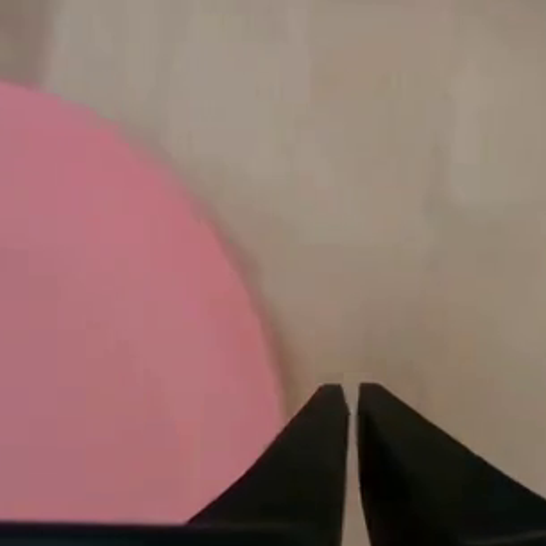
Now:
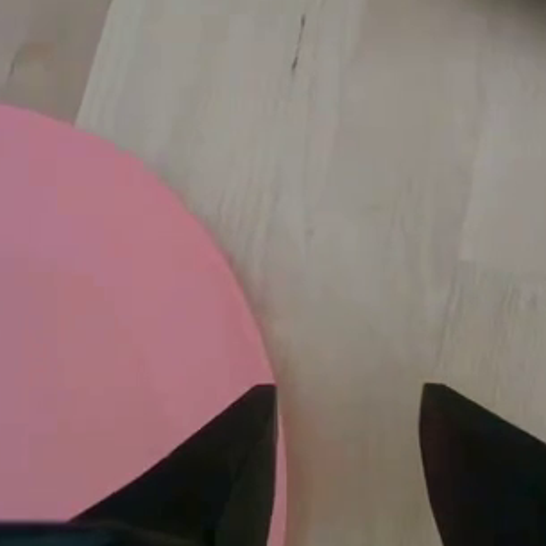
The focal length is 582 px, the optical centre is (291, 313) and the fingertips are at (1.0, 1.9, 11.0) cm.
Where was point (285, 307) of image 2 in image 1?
[269, 260]
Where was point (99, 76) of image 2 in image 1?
[62, 35]
